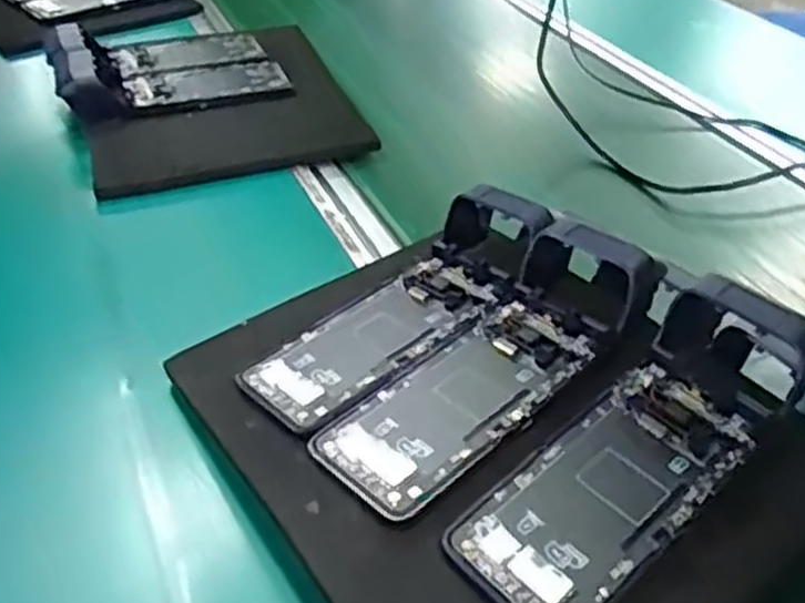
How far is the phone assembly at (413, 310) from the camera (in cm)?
54.9
